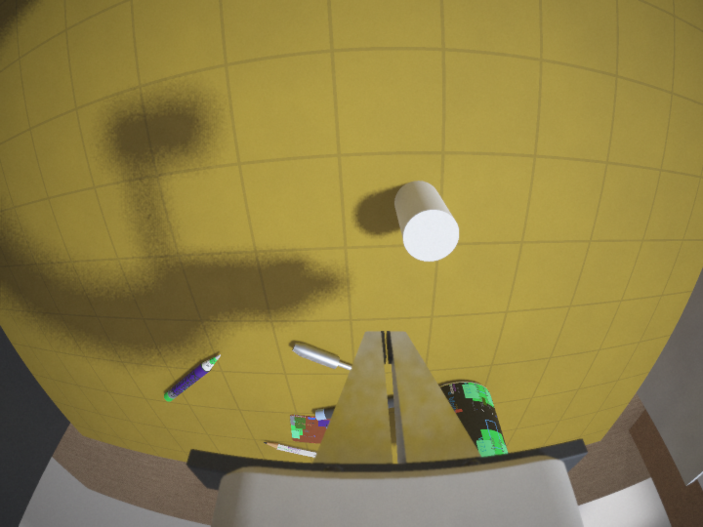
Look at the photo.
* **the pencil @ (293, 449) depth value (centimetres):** 34.2
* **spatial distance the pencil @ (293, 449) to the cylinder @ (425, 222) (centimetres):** 30.7
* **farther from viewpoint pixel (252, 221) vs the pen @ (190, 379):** pen @ (190, 379)
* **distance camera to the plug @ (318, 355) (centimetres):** 25.7
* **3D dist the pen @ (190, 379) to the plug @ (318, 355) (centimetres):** 12.7
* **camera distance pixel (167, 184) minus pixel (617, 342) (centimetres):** -6.6
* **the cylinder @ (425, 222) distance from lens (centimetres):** 15.9
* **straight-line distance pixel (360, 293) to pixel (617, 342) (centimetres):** 26.3
